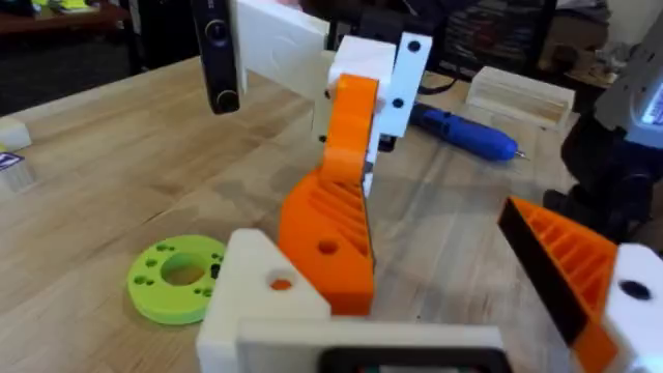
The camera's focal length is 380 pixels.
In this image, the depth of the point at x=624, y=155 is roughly 36.2cm.
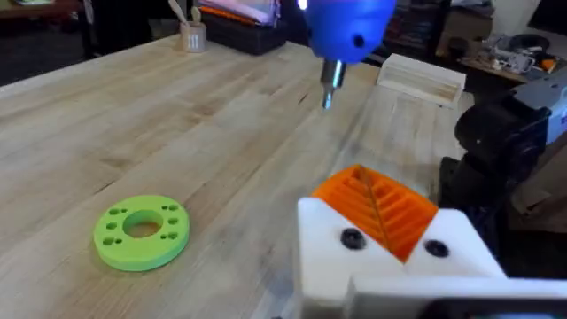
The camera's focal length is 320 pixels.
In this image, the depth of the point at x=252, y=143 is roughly 49.6cm.
